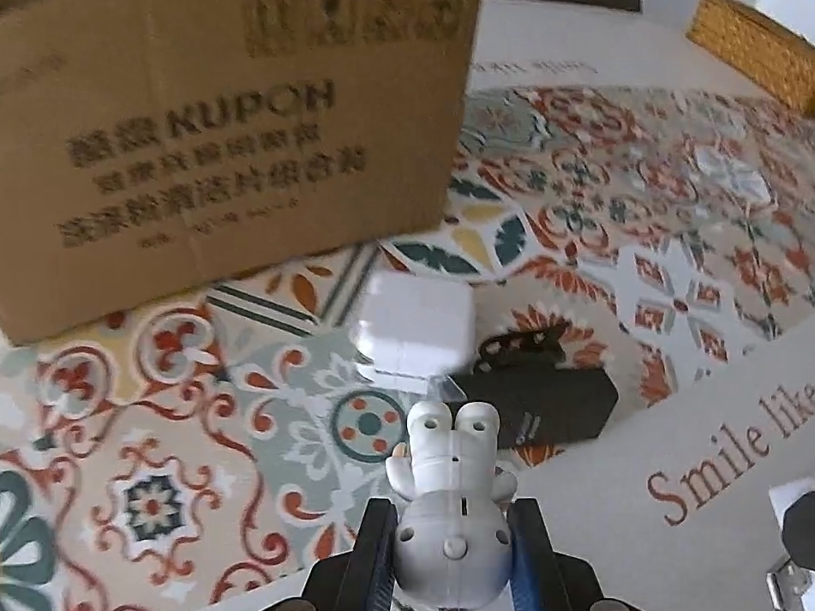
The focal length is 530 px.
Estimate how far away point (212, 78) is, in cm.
14.8
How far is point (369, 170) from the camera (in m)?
0.217
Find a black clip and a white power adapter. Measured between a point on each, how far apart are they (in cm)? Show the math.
Black clip: pixel (522, 344), depth ≈ 22.4 cm
White power adapter: pixel (415, 327), depth ≈ 19.6 cm
Offset in the image plane ≈ 4.4 cm
Depth offset = 22.4 - 19.6 = 2.8 cm
Straight-line distance = √(offset in the image plane² + depth offset²) = √(4.4² + 2.8²) = 5.2 cm
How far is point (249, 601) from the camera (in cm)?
15.9
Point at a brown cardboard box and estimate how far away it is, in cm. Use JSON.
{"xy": [218, 143], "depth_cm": 17.0}
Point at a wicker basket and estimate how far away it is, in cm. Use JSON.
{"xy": [766, 53], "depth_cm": 55.0}
